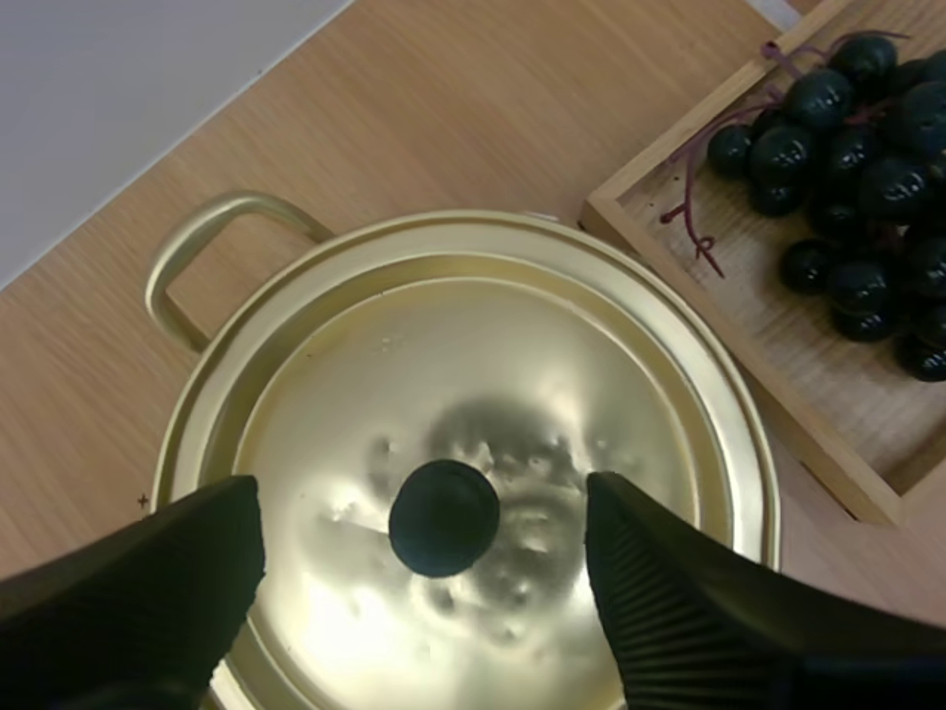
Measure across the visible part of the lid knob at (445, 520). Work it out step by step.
Real span ≈ 2.6 cm
Opposite edges: (396, 498), (491, 541)
Span in the image = √((491 - 396)² + (541 - 498)²) = 104 px
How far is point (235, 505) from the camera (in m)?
0.105
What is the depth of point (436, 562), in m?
0.131
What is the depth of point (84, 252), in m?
0.252
